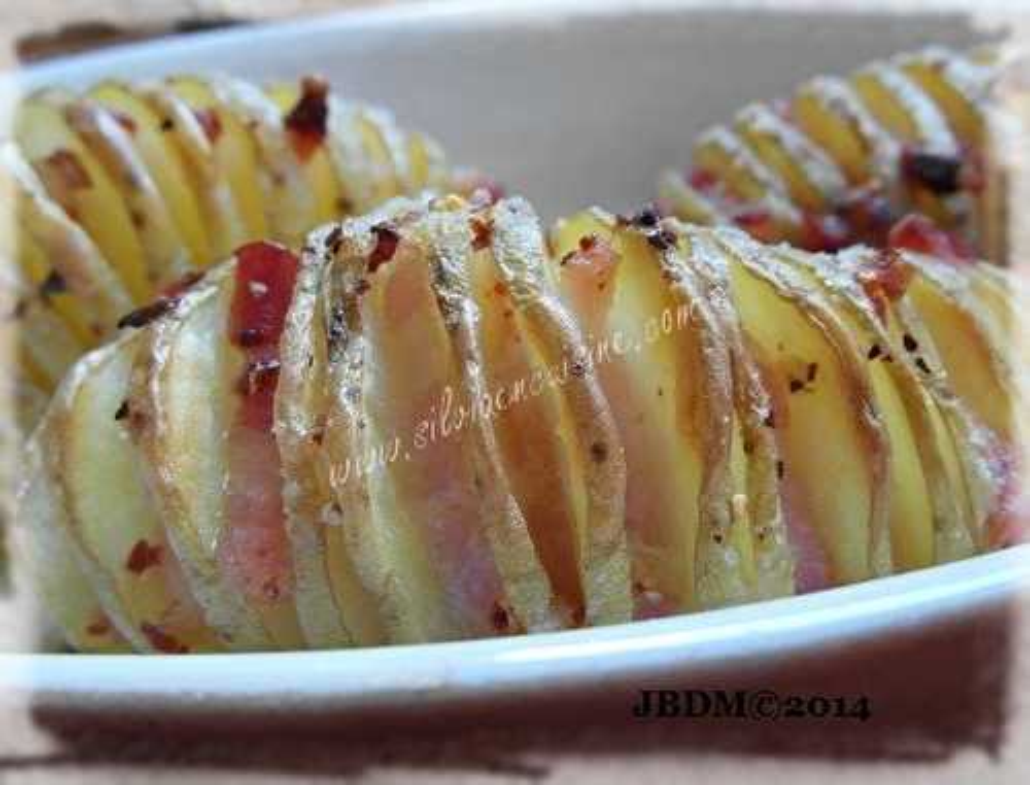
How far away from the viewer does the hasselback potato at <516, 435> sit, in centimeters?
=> around 21.4 cm
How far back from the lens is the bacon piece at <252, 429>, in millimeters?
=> around 220 mm
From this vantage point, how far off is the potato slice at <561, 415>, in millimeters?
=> around 212 mm
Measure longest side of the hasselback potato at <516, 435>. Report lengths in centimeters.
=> around 10.3 cm
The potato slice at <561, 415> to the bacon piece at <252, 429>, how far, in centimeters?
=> around 3.3 cm
